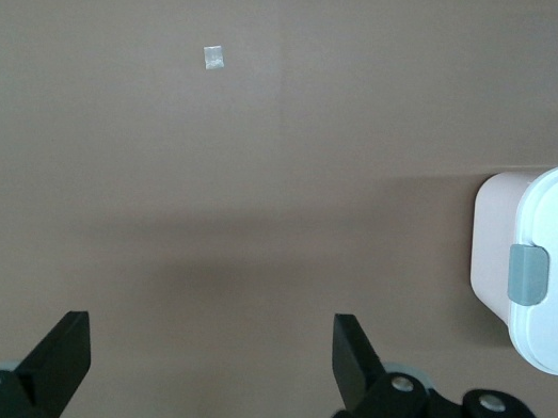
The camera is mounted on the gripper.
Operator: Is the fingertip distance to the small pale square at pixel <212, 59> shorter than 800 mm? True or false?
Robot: True.
